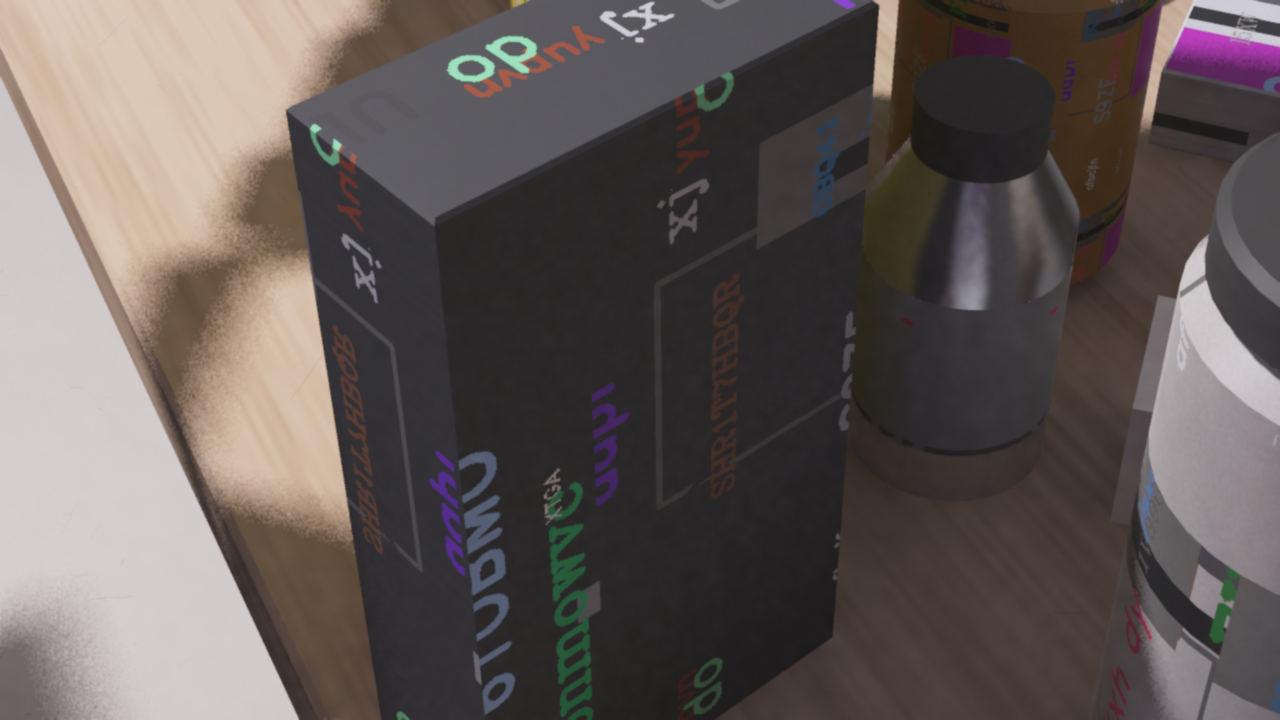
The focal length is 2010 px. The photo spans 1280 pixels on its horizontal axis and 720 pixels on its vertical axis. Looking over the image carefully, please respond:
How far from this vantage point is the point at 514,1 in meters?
0.554

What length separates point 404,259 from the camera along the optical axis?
0.310 m

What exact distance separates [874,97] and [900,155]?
0.167m

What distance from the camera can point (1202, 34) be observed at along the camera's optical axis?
58.6cm

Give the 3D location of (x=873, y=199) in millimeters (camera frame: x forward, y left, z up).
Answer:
(451, -52, 36)

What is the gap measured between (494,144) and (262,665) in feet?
3.930

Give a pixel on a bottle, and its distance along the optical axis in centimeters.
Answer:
(963, 286), 43.8 centimeters

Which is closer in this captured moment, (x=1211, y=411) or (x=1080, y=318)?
(x=1211, y=411)

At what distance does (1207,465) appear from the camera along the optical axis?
0.330 meters

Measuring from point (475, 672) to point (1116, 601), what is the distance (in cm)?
12.2

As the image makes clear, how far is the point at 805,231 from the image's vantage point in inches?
14.22

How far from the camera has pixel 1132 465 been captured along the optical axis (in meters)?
0.462

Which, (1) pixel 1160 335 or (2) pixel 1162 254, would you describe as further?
(2) pixel 1162 254

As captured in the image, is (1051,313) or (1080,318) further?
(1080,318)

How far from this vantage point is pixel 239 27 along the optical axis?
0.645 meters

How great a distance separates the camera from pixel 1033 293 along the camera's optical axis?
44.3cm

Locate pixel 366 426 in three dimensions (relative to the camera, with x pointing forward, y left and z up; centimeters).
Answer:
(35.4, 4.8, -1.2)

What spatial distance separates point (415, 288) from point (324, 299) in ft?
0.119
